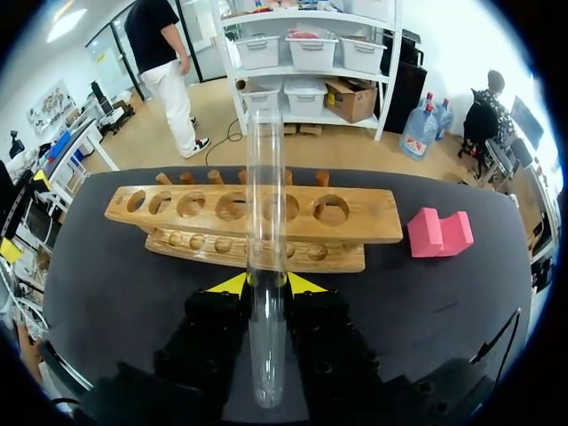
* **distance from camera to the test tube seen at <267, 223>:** 10.1 cm
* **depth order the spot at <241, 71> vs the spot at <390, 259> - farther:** the spot at <241, 71>
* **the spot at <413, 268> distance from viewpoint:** 15.1 cm
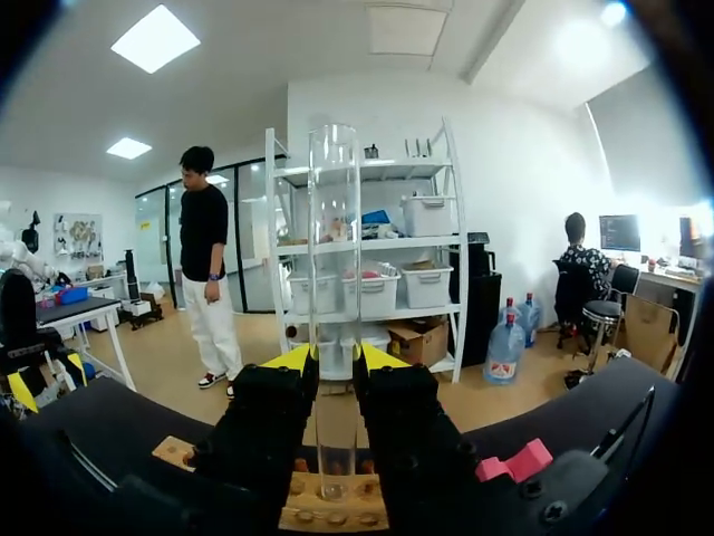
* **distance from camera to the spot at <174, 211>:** 342.7 cm
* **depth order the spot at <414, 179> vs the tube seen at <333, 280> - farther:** the spot at <414, 179>
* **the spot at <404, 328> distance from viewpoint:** 138.9 cm
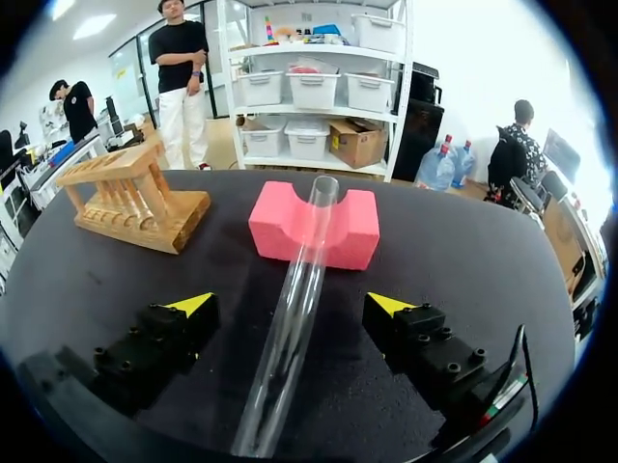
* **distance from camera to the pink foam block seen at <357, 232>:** 11.3 cm
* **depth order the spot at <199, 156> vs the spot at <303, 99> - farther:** the spot at <199, 156>
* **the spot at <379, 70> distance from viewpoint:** 119.8 cm
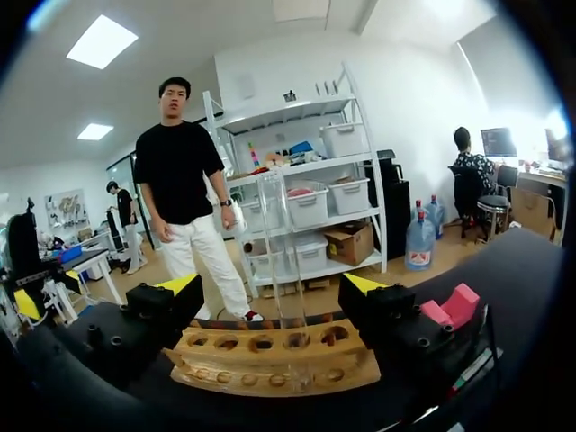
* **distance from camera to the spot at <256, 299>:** 152.2 cm
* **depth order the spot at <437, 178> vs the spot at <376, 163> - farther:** the spot at <437, 178>
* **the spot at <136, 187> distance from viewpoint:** 346.1 cm
